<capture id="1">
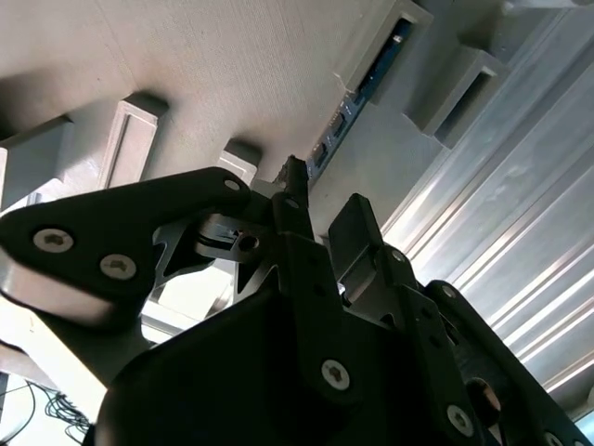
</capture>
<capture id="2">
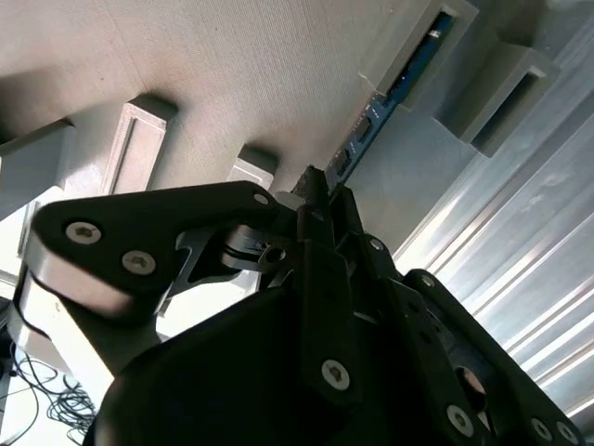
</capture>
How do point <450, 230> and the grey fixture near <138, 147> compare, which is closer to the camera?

The grey fixture near <138, 147>

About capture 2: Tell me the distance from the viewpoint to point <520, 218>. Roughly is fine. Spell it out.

Seven inches

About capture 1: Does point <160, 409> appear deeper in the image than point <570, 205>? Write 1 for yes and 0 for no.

0

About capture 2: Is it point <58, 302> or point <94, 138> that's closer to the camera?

Point <58, 302>

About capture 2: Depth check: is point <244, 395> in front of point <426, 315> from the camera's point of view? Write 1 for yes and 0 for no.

1

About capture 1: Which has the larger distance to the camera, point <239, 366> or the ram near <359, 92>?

The ram near <359, 92>

